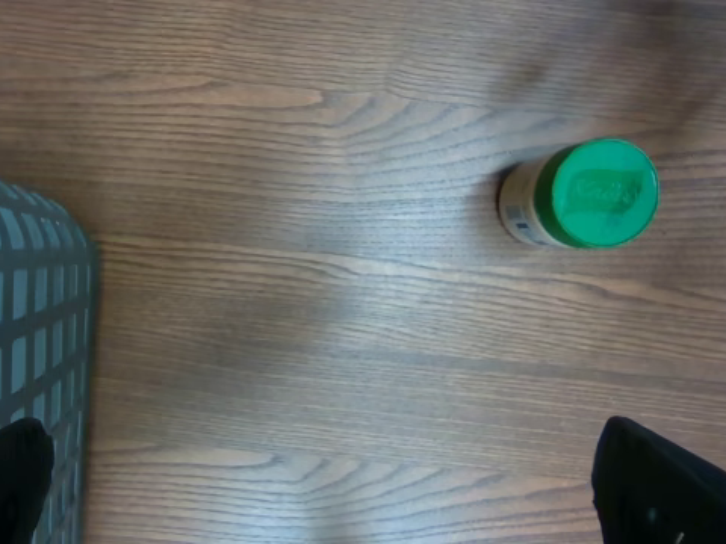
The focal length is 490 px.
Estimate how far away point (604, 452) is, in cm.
9.6
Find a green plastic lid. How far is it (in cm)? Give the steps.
Location: (598, 188)
Opposite edges: (536, 193), (658, 193)
Span in the image = 658 - 536 = 122 px
Real span ≈ 7.0 cm
Depth = focal length · real span / span in the image = 490 · 7.0 / 122 = 28.1 cm
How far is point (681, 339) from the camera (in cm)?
38.6
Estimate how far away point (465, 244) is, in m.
0.380
